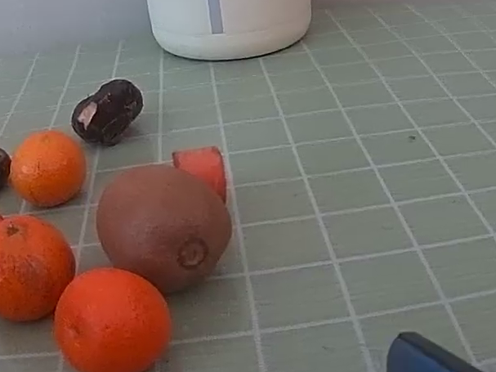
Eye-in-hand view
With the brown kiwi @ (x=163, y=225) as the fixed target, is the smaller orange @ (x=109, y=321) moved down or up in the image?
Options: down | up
up
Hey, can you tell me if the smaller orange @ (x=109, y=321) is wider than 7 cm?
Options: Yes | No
No
